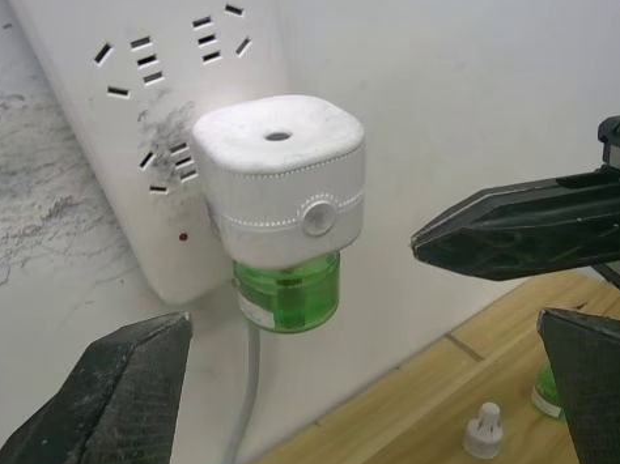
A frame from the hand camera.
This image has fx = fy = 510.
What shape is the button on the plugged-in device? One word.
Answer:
Round
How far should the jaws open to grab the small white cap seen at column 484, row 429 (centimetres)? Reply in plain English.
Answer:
I'd put it at 2.6 centimetres.
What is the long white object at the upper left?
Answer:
It is a power strip with several sockets.
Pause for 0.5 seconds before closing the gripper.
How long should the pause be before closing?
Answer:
The pause should be 0.5 seconds.
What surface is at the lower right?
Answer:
Light brown wood
